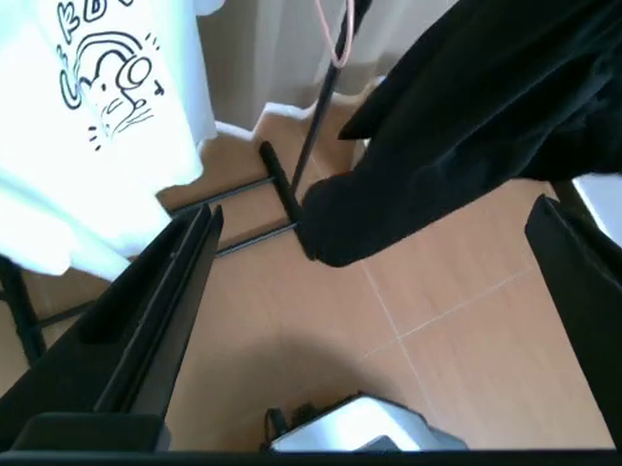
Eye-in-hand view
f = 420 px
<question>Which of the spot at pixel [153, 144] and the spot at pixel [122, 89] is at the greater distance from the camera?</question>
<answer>the spot at pixel [153, 144]</answer>
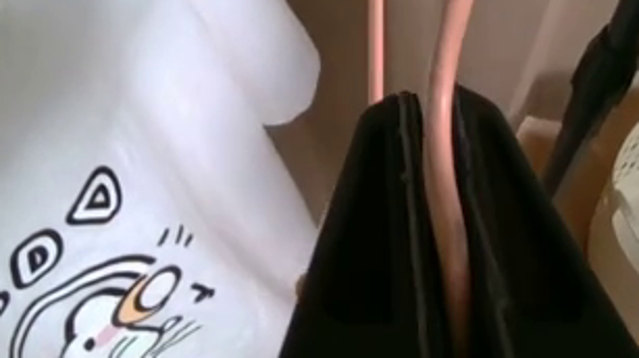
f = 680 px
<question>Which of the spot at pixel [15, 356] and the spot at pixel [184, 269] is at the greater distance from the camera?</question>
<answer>the spot at pixel [184, 269]</answer>
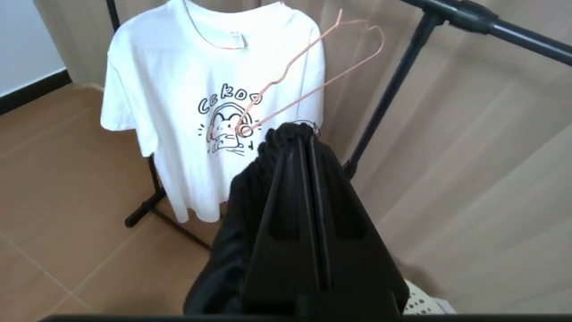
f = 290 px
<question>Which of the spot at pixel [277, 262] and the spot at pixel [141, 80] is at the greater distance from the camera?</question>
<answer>the spot at pixel [141, 80]</answer>
